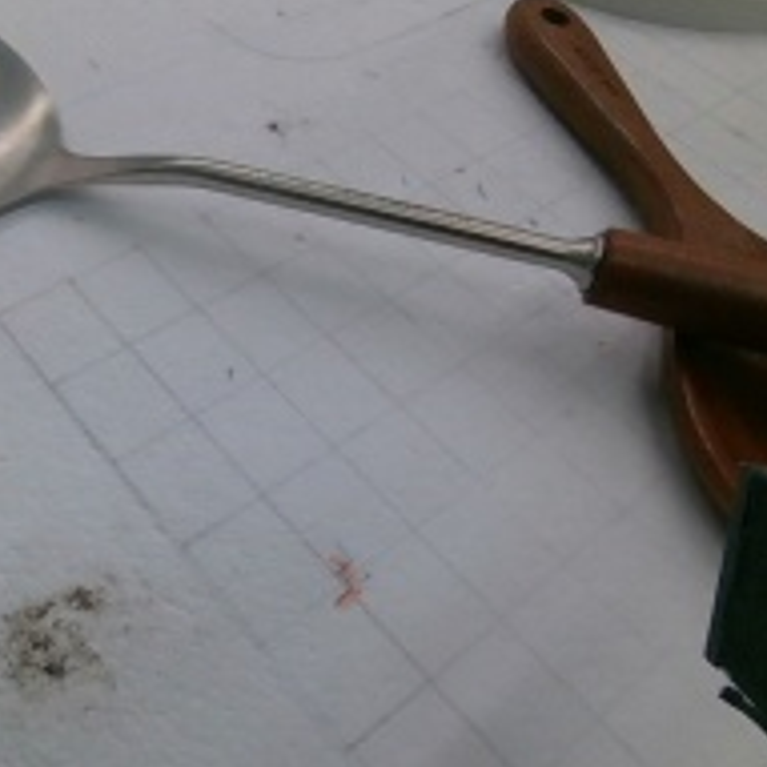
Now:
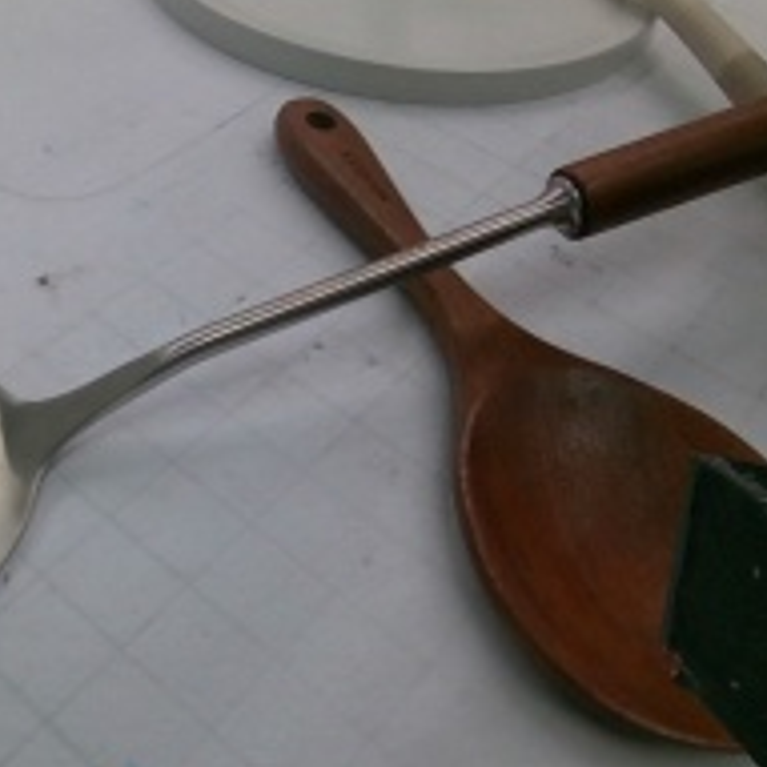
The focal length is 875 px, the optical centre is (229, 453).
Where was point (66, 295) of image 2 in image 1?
[294, 142]
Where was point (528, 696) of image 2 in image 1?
[718, 555]
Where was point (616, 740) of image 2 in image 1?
out of view
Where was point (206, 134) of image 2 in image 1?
[434, 20]
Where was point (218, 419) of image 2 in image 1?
[434, 270]
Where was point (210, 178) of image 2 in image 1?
[436, 60]
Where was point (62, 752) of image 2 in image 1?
[276, 523]
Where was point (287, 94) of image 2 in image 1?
out of view
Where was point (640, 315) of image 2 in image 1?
out of view
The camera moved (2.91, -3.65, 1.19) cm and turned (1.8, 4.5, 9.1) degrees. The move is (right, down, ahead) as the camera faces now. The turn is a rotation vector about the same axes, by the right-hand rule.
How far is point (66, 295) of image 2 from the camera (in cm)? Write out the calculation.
In image 1: (294, 142)
Lens distortion: small
Without the rotation = (294, 142) rotated by (-1.8, -4.5, -9.1) degrees = (178, 172)
Disparity in y = 172 - 295 = -123 px
Pixels from centre = 172 - 453 = -281 px
Depth = (focal length * move down - pixels from centre * move ahead) / disparity = (875 * (-3.65) - (-281) * 1.19) / (-123) = (-3193.75 - (-334.39)) / (-123) = -2859.36 / (-123) = 23.2 cm
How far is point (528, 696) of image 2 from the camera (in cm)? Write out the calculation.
In image 1: (718, 555)
Lens distortion: small
Without the rotation = (718, 555) rotated by (-1.8, -4.5, -9.1) degrees = (644, 508)
Disparity in y = 508 - 696 = -188 px
Pixels from centre = 508 - 453 = 55 px
Depth = (focal length * move down - pixels from centre * move ahead) / disparity = (875 * (-3.65) - 55 * 1.19) / (-188) = (-3193.75 - 65.45) / (-188) = -3259.2 / (-188) = 17.3 cm
